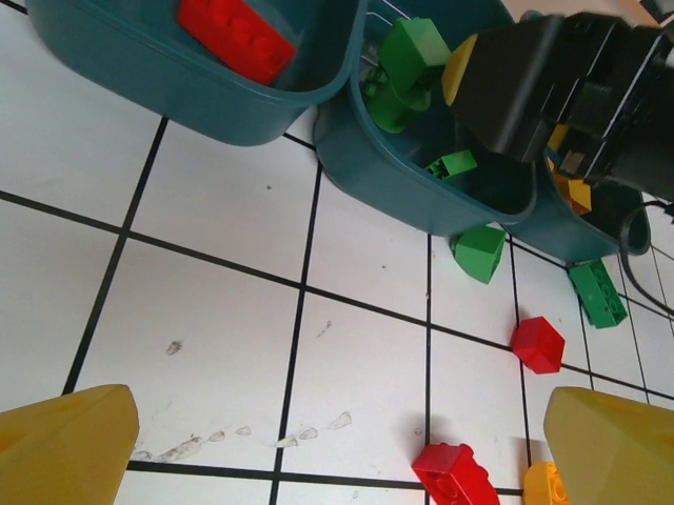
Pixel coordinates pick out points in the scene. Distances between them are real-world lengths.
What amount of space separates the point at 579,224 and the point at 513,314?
8.8 centimetres

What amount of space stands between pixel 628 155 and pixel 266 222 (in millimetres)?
185

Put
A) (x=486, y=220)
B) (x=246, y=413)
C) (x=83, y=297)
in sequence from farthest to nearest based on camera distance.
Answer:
(x=486, y=220) > (x=246, y=413) > (x=83, y=297)

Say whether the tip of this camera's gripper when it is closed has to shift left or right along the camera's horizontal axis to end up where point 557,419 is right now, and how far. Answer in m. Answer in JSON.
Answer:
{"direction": "right", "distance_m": 0.047}

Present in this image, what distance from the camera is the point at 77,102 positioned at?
0.210 metres

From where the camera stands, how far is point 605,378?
1.277 ft

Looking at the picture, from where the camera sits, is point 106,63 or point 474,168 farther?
point 474,168

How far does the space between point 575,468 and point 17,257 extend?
0.211 m

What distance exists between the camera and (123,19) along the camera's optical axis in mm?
165

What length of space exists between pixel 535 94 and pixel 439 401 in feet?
0.629

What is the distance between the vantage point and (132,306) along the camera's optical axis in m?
0.194

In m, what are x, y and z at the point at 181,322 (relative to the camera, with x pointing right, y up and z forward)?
(-0.075, -0.033, 0.204)

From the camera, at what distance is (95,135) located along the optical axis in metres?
0.210

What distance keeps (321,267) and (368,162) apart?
69mm

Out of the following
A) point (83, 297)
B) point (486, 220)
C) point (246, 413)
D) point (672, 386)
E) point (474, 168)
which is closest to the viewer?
point (83, 297)

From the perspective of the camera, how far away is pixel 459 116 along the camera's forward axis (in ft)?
0.697

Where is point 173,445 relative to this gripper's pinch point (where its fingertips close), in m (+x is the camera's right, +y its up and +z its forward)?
(-0.074, -0.051, 0.091)

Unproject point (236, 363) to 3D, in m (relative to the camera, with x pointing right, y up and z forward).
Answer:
(-0.050, -0.055, 0.212)

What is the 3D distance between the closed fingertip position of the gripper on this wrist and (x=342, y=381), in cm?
15.2

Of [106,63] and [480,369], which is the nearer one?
[106,63]

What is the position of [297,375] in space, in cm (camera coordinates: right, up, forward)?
(-2.0, -6.6, 22.7)

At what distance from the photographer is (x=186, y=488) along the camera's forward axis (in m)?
0.182

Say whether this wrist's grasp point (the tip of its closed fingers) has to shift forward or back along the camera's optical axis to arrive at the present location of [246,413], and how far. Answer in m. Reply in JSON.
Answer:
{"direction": "forward", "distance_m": 0.113}

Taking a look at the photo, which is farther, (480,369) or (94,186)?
(480,369)

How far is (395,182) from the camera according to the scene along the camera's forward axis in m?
0.252

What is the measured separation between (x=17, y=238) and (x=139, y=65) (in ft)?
0.307

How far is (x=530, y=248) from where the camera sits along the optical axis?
0.392 m
